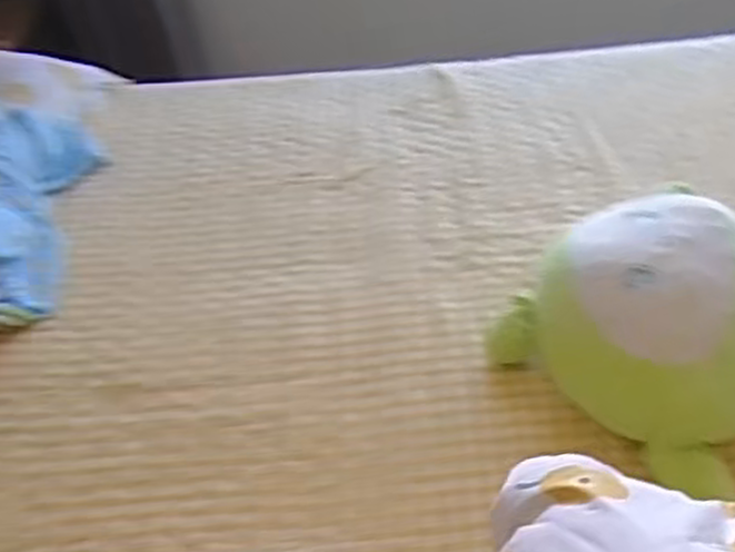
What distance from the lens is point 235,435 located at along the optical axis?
3.372 feet

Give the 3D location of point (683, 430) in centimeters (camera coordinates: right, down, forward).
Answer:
(33.4, 16.3, 91.0)

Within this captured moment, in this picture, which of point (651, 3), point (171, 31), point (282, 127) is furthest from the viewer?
point (651, 3)

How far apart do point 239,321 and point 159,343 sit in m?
0.105

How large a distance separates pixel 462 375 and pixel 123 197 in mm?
630

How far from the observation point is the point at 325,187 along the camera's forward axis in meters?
1.340

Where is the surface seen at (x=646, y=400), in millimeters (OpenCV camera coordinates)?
(299, 133, 923)

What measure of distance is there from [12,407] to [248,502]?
33.4cm

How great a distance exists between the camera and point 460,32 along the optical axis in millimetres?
2552

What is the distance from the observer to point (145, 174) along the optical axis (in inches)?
55.15

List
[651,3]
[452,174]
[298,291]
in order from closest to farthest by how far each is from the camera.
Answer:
[298,291] → [452,174] → [651,3]

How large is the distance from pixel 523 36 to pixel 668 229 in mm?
1682

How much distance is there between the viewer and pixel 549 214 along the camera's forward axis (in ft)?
4.025

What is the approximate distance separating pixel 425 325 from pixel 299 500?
27.8 cm

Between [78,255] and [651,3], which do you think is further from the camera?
[651,3]

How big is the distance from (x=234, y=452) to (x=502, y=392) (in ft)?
1.045

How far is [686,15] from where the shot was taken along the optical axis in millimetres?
2331

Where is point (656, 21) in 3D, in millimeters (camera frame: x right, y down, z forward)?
(800, -703, 2384)

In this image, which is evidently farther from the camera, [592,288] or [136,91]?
[136,91]

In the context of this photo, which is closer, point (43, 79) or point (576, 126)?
point (576, 126)

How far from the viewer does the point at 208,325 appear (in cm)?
115.4

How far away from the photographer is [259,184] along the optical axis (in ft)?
4.473

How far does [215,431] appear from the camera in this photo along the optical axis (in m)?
1.037
